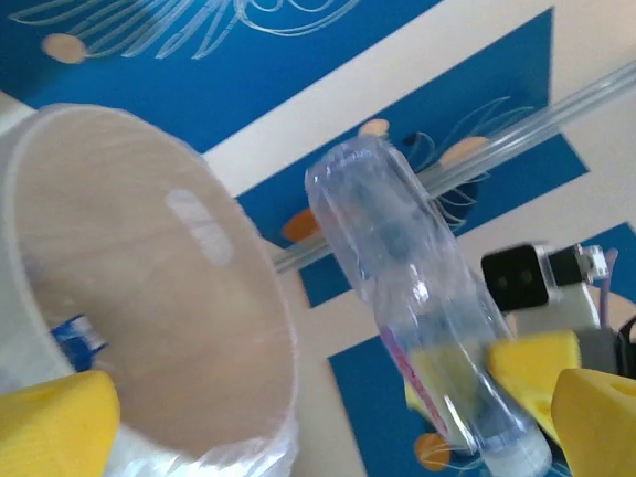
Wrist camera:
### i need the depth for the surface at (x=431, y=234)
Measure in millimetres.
About 204 mm.

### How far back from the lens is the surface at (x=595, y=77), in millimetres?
About 792 mm.

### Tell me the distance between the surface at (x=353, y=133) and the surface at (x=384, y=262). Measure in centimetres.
About 53.8 cm.

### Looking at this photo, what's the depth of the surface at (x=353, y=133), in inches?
About 27.9 in.

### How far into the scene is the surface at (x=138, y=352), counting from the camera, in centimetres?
About 44.3 cm.

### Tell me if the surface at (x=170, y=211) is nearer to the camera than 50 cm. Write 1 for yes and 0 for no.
1

